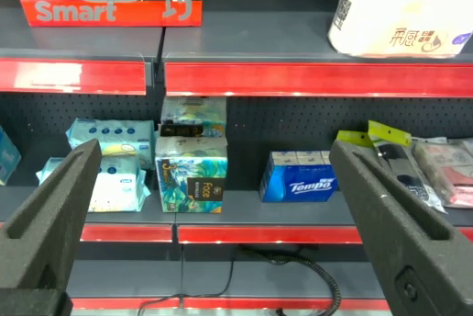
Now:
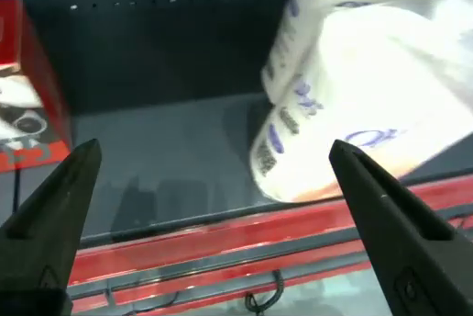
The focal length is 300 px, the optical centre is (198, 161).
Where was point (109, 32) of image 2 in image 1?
out of view
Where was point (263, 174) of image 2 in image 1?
[339, 26]
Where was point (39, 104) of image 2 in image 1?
out of view
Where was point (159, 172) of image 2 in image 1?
[260, 37]
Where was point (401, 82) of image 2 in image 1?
out of view
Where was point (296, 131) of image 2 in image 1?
out of view
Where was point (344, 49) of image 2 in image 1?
out of view
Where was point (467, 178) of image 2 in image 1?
out of view
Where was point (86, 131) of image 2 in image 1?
[209, 18]
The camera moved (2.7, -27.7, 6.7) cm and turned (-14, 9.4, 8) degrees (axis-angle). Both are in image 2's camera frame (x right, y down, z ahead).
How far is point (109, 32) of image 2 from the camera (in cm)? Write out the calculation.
Same point in image 1: out of view, so can't triangulate
Depth ≈ 36.5 cm
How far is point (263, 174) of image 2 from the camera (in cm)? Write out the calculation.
Same point in image 1: (339, 26)
Lens distortion: small
With the camera's turn undone = (339, 26) rotated by (14, -9.4, -8) degrees = (273, -81)
Disparity in y = -81 - 174 = -255 px
Pixels from centre = -81 - 161 = -242 px
Depth = (focal length * move down - pixels from centre * move ahead) / disparity = (300 * (-27.7) - (-242) * 6.7) / (-255) = (-8310 - (-1621.4)) / (-255) = -6688.6 / (-255) = 26.2 cm
